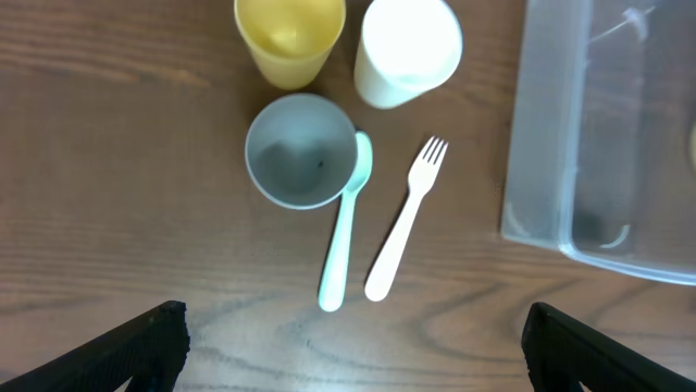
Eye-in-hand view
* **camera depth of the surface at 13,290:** 10.8 inches
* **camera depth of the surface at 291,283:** 12.3 inches
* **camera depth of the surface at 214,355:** 11.7 inches
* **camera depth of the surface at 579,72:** 10.7 inches
